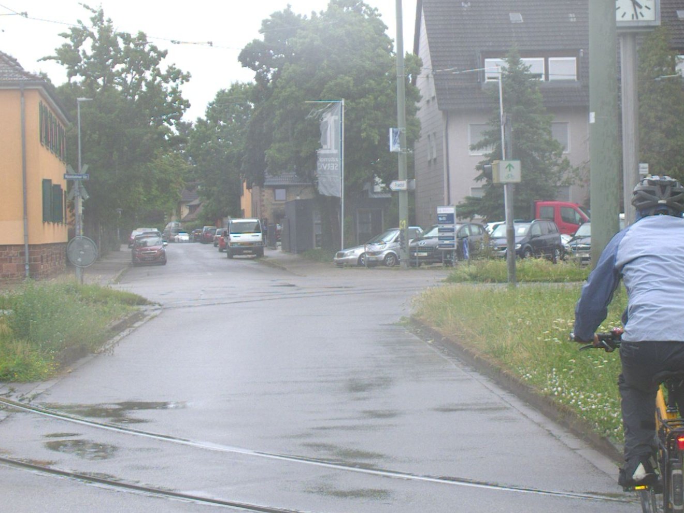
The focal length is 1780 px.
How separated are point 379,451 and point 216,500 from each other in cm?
229

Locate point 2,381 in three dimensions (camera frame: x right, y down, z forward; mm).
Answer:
(-3466, 1262, 18055)

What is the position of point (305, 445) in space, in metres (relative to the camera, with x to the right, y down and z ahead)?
(-0.26, 1.32, 12.46)

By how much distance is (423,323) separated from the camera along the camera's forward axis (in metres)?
29.5

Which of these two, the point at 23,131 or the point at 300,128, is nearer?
the point at 23,131

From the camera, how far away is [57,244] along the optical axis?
6070cm

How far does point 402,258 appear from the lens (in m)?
68.4

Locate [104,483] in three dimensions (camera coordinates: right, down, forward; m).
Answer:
(-1.44, 1.37, 10.73)

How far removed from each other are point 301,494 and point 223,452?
2174 mm

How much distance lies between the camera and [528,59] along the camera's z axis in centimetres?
7656

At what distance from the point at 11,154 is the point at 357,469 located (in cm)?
5035

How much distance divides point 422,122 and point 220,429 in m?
64.4

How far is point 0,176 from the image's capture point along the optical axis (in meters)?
60.0

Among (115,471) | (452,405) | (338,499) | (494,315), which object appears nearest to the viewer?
(338,499)

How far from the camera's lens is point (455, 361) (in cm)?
2050

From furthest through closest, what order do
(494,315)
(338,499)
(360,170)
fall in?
(360,170)
(494,315)
(338,499)

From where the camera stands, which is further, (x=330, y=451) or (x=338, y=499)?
(x=330, y=451)

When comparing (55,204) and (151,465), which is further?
(55,204)

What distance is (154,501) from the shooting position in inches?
394

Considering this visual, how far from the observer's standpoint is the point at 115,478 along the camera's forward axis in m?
11.3

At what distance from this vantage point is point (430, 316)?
29138 mm

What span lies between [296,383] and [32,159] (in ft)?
144

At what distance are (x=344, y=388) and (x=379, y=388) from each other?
33 cm
